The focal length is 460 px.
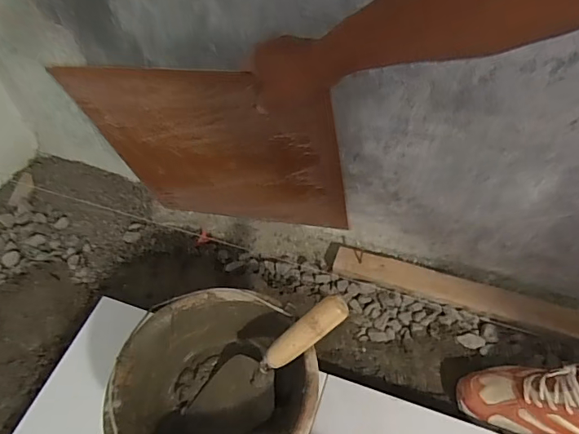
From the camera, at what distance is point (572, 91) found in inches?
21.48

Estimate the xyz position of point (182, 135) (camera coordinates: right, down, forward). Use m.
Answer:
(-0.167, -0.126, 0.714)

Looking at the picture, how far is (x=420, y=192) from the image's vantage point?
76.4 cm

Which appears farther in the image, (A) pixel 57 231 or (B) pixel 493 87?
(A) pixel 57 231

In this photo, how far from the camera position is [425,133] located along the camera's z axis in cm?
66.4

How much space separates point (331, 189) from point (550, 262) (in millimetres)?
394

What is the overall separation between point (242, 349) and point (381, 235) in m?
0.364

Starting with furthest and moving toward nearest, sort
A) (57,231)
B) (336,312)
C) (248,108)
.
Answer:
(57,231), (248,108), (336,312)

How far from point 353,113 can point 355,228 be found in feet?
0.910

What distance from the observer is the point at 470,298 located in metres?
0.816

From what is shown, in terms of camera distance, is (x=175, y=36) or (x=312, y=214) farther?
(x=312, y=214)

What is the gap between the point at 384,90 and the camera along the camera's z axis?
625mm

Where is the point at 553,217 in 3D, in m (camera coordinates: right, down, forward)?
(0.406, 0.001, 0.706)

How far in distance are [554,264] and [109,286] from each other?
2.630 feet

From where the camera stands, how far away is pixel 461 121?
628 millimetres

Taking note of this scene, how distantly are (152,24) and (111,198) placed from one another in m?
0.436

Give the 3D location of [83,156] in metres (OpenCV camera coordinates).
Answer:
(-0.474, -0.140, 1.055)

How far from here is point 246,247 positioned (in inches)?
37.18

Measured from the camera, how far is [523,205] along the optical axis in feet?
2.323

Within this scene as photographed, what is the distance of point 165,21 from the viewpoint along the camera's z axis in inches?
26.38

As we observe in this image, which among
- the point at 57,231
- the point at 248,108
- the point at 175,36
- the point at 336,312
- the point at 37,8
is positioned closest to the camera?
the point at 336,312

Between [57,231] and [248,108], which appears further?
[57,231]

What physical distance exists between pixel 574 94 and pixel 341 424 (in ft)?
1.751
